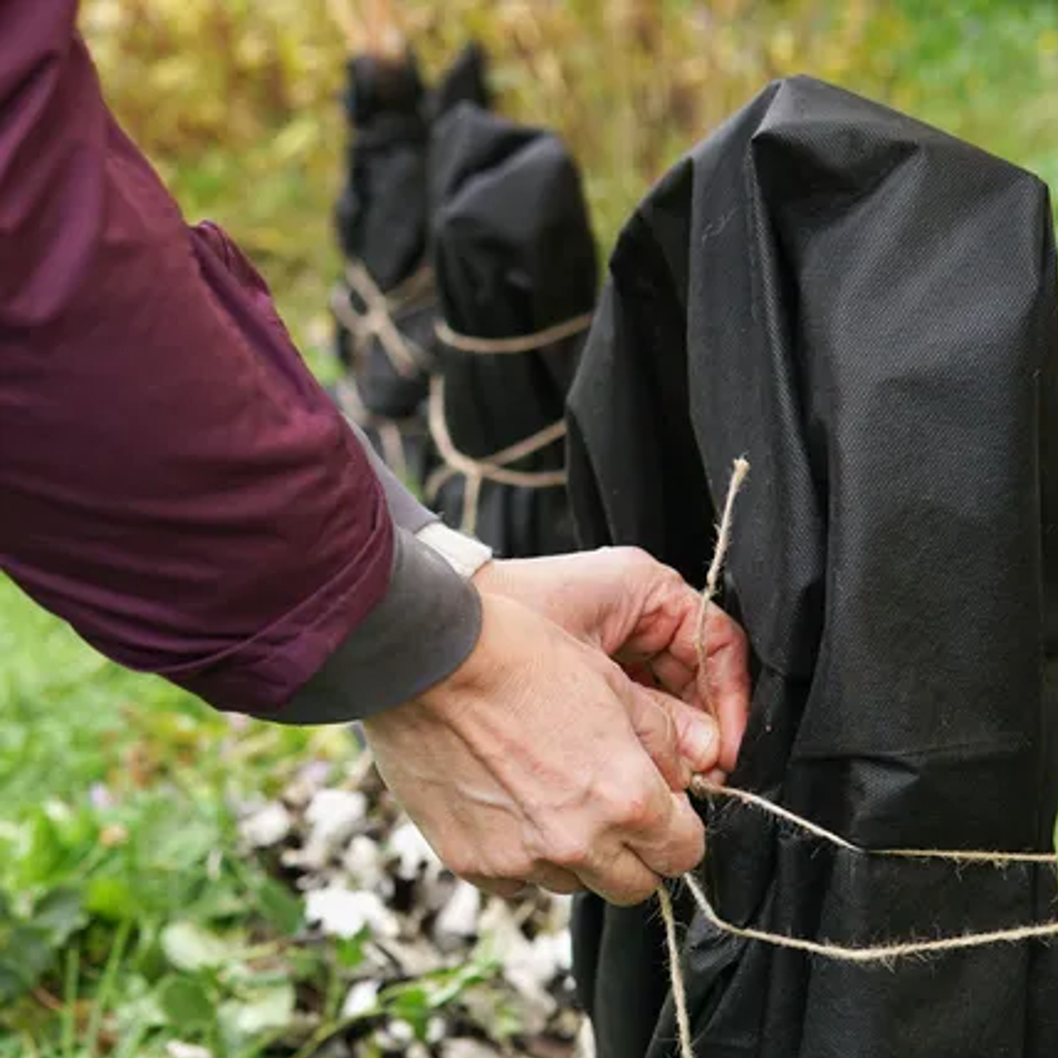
The camera is separated from the gray sleeve cuff @ <394, 641> by 1.1 m.
The range from the camera to the black nonwoven fabric wrap @ <503, 297> is 2.0 m.
